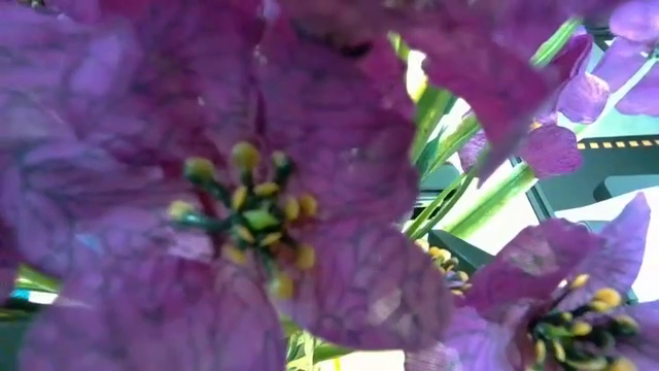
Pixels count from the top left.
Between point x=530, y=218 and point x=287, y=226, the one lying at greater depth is point x=530, y=218.
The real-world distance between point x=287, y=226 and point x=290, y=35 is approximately 4.6 centimeters.
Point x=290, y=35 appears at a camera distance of 8.0 centimeters.
